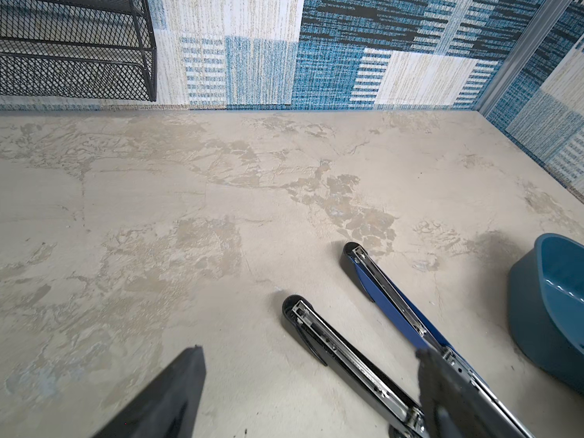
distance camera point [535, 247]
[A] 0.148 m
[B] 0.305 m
B
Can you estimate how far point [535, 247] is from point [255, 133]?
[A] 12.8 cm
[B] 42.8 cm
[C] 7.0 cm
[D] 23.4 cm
B
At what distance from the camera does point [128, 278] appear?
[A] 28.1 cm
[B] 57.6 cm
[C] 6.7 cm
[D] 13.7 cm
A
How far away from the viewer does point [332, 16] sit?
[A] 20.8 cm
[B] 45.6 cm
B
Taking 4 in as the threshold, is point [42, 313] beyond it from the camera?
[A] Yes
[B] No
A
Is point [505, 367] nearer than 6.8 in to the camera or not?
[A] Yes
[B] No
B
